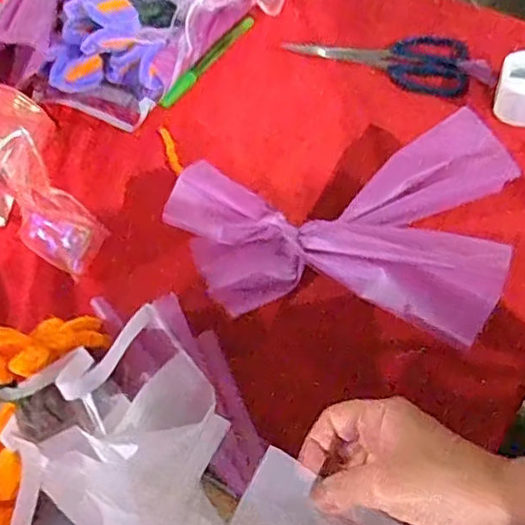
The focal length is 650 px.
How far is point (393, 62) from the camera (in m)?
0.632
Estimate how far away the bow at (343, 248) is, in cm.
51.6
